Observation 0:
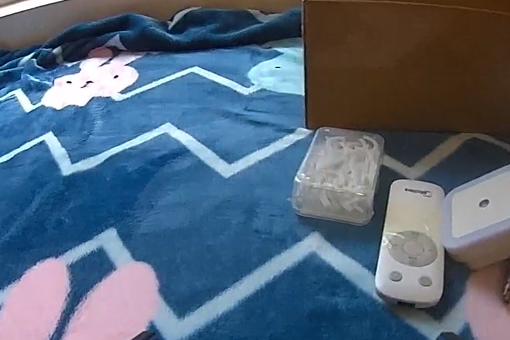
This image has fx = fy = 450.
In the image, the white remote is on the right.
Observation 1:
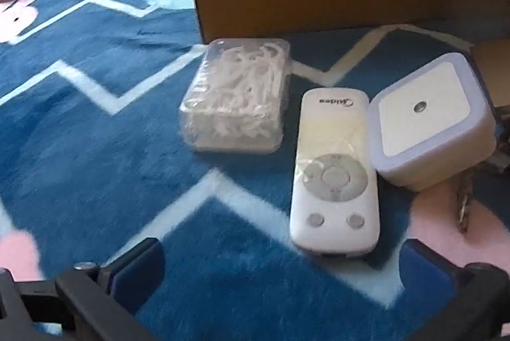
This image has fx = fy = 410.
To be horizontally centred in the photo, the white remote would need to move left.
